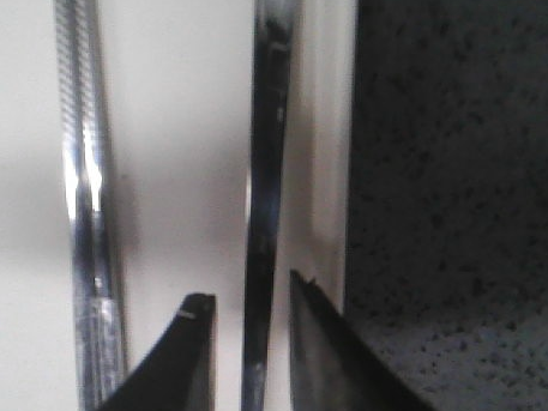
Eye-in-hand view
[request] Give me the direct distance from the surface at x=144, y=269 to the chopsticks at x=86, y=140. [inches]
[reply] 1.3 inches
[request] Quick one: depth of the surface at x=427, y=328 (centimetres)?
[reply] 15.0 centimetres
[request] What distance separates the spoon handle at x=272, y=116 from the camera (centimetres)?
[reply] 12.9 centimetres
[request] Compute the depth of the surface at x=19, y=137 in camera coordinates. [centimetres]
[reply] 12.9 centimetres
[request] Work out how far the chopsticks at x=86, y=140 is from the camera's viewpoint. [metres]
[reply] 0.130 metres
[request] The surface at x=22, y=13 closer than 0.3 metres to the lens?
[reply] yes
